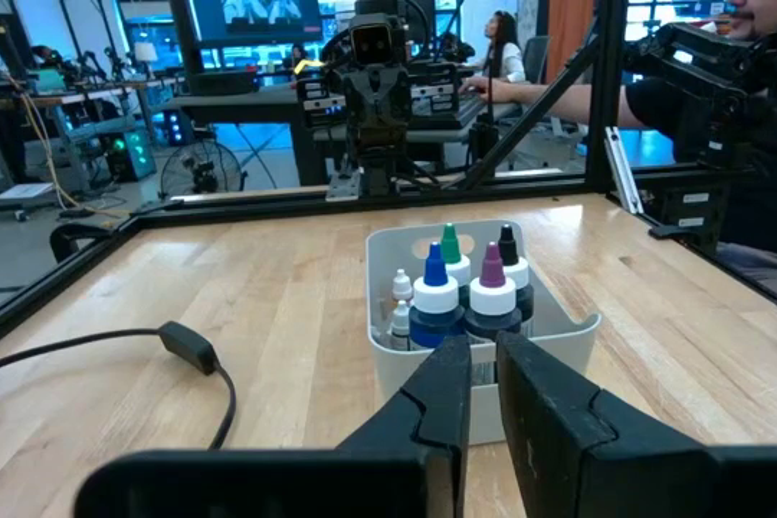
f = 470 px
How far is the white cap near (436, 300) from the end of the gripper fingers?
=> 158 millimeters
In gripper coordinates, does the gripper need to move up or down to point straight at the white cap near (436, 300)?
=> down
